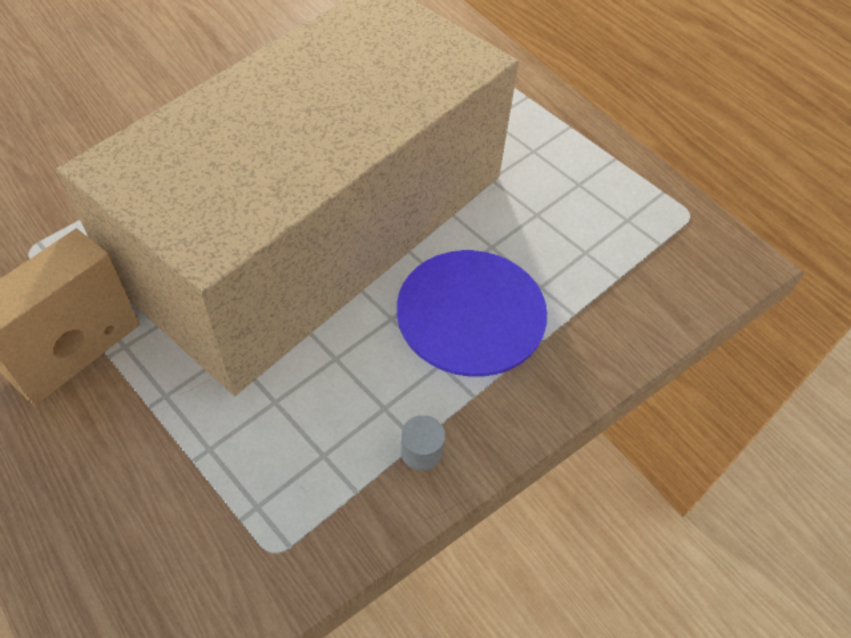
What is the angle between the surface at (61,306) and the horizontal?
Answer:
90 degrees
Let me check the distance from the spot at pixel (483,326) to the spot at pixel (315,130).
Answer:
0.15 meters
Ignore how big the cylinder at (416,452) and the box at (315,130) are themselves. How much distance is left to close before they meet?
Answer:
0.09 meters
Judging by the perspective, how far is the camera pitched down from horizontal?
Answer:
55 degrees
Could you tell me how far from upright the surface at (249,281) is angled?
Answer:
0 degrees
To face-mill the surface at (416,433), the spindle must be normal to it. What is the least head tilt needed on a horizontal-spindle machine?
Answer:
90 degrees
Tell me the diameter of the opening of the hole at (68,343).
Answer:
0.02 meters
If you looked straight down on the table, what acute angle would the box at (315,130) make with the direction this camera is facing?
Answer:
38 degrees
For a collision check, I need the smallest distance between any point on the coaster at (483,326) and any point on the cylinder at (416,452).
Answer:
0.04 meters
